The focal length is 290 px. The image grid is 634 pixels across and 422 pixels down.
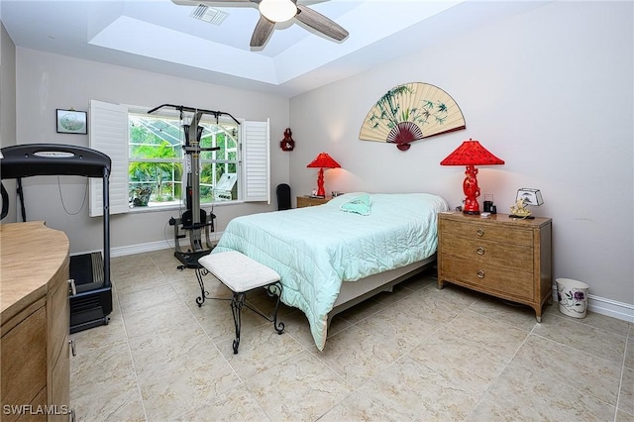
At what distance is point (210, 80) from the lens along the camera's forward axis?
457 centimetres

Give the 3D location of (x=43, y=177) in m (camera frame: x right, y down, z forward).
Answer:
(-3.40, -0.41, 3.55)

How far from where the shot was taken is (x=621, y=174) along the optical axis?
89.0 inches

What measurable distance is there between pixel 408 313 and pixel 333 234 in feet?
3.20

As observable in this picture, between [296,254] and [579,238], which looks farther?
[579,238]

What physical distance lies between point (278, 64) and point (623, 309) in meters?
4.98

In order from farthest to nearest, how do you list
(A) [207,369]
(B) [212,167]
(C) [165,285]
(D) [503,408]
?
(B) [212,167]
(C) [165,285]
(A) [207,369]
(D) [503,408]

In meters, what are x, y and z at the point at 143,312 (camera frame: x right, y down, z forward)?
(-1.48, 0.86, 2.43)

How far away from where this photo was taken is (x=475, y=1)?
2.53 metres

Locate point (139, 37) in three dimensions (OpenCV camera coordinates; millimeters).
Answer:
(-2212, -2163, 3553)

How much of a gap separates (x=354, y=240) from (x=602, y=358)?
172 cm

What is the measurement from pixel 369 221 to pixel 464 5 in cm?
213

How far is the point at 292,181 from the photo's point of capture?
5.79 metres

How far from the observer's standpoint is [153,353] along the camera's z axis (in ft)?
6.20

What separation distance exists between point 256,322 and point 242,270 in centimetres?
48

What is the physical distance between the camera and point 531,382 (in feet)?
5.28

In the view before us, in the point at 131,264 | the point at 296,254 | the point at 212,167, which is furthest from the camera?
the point at 212,167

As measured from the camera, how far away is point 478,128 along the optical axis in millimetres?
3037

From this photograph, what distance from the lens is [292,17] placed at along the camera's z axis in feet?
7.31

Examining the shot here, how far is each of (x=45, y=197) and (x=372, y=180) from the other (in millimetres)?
4285

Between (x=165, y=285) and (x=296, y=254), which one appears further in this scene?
(x=165, y=285)

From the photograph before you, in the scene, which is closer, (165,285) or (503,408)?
(503,408)

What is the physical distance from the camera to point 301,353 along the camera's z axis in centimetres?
189
